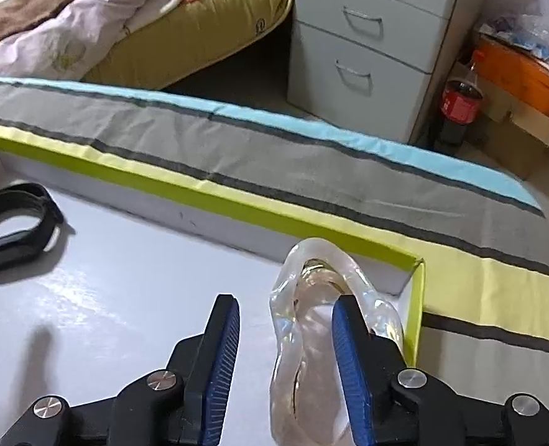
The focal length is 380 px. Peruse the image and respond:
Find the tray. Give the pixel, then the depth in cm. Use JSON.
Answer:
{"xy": [137, 310], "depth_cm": 17.2}

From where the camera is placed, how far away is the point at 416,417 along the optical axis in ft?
0.225

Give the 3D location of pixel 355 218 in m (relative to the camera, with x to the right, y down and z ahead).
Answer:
(0.046, -0.002, 0.214)

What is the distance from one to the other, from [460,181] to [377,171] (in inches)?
2.38

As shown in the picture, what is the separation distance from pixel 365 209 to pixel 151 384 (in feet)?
0.552

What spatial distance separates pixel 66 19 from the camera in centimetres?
48.8

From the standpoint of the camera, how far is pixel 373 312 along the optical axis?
13.7cm

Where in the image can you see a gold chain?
[322,273]

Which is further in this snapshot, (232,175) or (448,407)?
(232,175)

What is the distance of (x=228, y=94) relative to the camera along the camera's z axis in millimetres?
1070

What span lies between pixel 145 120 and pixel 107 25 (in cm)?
44.0

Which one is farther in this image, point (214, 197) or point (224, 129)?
point (224, 129)

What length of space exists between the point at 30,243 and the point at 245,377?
0.130 m

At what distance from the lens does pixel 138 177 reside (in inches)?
7.26

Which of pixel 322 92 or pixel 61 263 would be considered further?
pixel 322 92

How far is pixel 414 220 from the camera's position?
215mm

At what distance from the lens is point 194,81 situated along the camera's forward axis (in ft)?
3.489

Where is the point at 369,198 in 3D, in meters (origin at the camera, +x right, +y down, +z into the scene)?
(0.056, -0.014, 0.223)

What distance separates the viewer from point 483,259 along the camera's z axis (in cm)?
20.0
